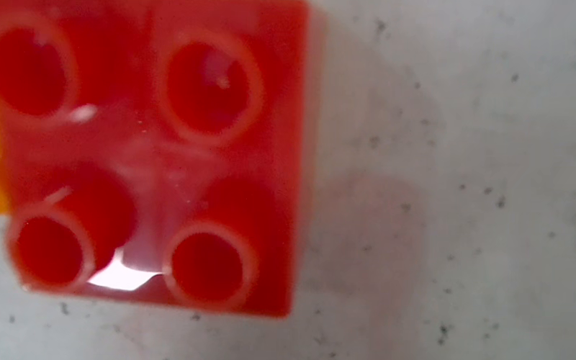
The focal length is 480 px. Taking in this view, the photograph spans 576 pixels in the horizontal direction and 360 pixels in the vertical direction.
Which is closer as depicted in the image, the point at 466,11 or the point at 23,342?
the point at 466,11

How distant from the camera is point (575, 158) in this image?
0.07 metres

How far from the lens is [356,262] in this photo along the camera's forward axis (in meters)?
0.08

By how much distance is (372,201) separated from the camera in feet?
0.26

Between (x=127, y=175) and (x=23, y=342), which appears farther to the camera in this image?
(x=23, y=342)

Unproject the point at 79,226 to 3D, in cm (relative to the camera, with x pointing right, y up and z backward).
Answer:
(-2.0, -0.4, -4.8)

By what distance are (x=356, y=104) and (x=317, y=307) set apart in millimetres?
34

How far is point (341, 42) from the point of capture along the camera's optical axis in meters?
0.07

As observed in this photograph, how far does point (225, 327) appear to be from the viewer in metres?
0.09

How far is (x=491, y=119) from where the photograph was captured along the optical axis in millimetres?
73

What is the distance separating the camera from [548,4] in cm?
6.8

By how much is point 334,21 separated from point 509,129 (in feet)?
0.10

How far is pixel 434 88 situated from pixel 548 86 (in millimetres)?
17

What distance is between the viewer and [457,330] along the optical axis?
83 mm

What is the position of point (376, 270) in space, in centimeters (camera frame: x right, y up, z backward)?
(1.5, -1.5, -8.2)

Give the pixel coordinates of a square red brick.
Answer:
(148, 142)

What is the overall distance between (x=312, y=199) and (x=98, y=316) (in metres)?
0.05

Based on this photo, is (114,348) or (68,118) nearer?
(68,118)
